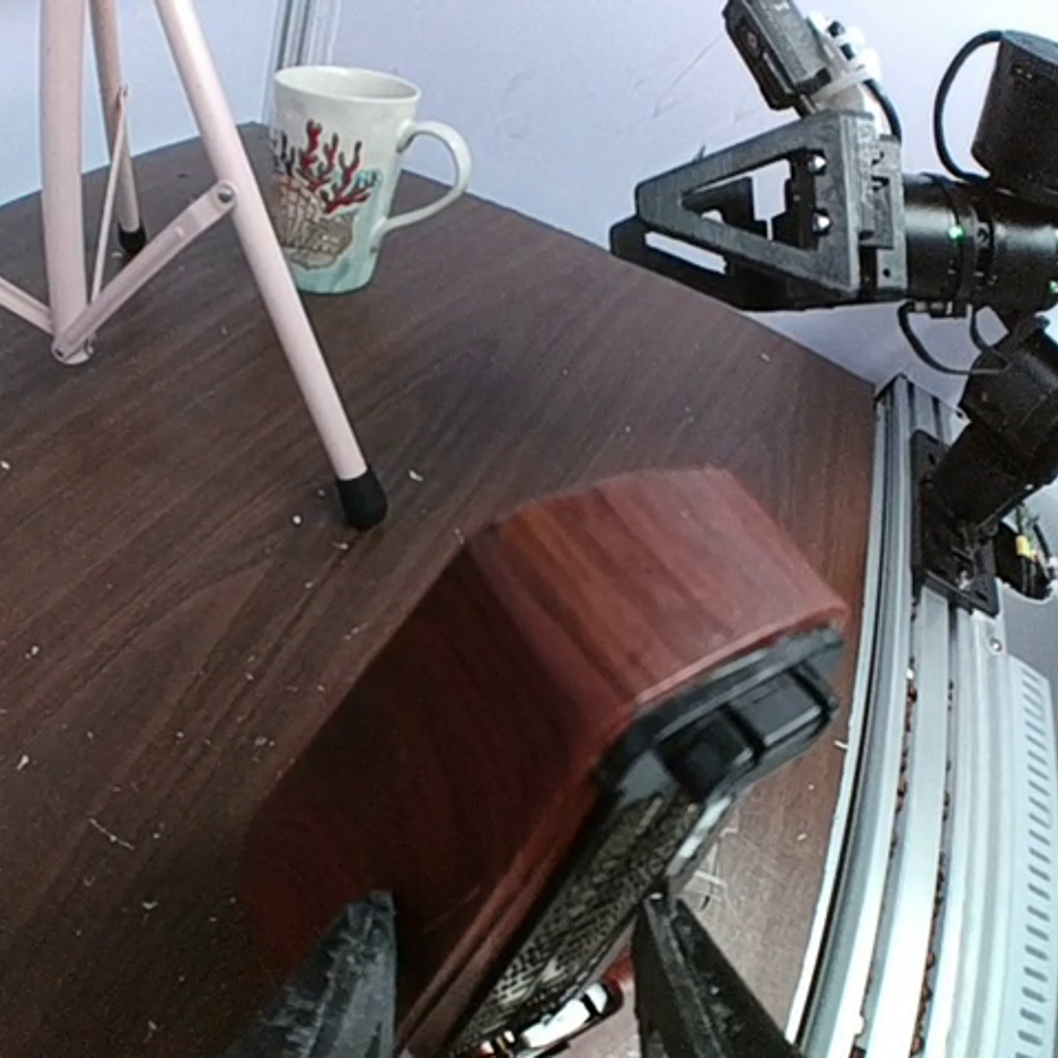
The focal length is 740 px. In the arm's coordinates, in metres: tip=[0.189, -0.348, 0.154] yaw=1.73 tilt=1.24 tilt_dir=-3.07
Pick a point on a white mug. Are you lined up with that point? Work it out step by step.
White mug: pixel (342, 122)
Where the gripper would land if lowered vertically: (515, 929)
Gap right in the image ≈ -0.103 m
Gap up in the image ≈ 0.407 m
Image right, in the arm's axes = (cos(yaw), sin(yaw)) = (cos(1.73), sin(1.73)) = (-0.159, 0.987)
Image up, in the arm's axes = (-sin(yaw), cos(yaw)) = (-0.987, -0.159)
Move = gap right * image right + gap up * image up = -0.103 * (-0.159, 0.987) + 0.407 * (-0.987, -0.159) = (-0.385, -0.166) m
Goal = tip + move = (0.189, -0.348) + (-0.385, -0.166) = (-0.196, -0.514) m
Length of the move = sqrt((-0.385)^2 + (-0.166)^2) = 0.419 m
Lined up (within 0.02 m)? 0.419 >= 0.02, so no
